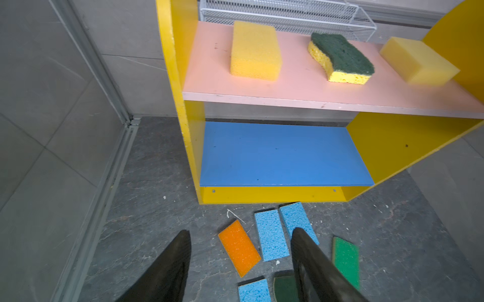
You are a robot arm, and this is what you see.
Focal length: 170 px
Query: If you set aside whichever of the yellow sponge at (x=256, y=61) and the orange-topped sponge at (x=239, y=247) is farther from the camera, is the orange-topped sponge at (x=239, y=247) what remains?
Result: No.
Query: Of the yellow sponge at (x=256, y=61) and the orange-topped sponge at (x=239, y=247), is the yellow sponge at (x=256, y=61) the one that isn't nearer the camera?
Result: No.
